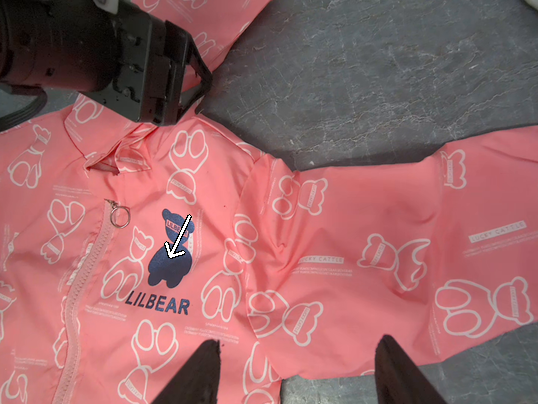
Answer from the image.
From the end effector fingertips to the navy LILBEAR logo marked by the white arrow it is 7.2 inches.
